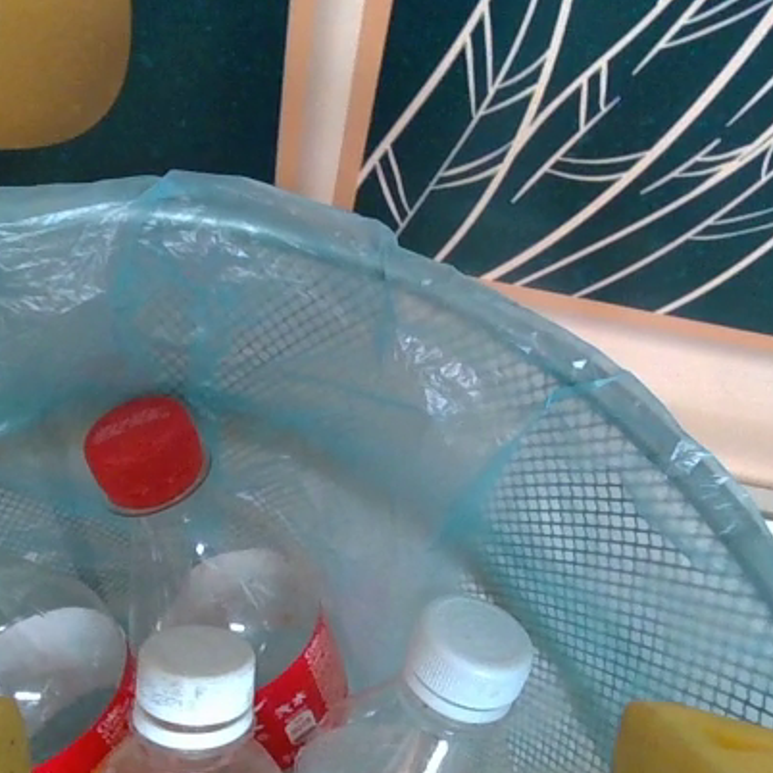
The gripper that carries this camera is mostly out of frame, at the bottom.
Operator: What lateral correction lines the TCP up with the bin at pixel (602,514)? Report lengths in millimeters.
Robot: 59 right
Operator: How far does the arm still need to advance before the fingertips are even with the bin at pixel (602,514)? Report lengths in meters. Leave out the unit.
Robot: 0.068
